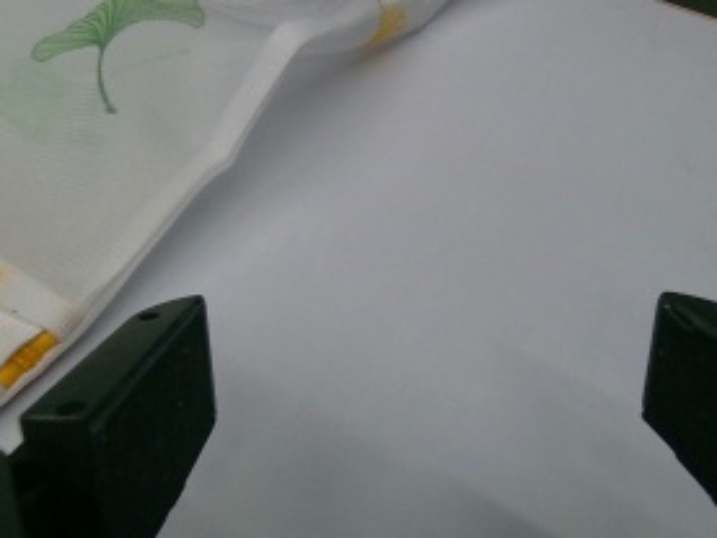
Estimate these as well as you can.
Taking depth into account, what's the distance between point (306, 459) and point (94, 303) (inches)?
Around 2.6 inches, point to point.
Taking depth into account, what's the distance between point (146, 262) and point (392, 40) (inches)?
Around 7.0 inches, point to point.
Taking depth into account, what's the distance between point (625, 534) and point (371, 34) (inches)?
Around 8.2 inches, point to point.
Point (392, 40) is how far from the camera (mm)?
278 millimetres.
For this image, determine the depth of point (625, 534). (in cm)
About 12.9 centimetres.
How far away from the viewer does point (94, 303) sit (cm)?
Around 14.5 centimetres.
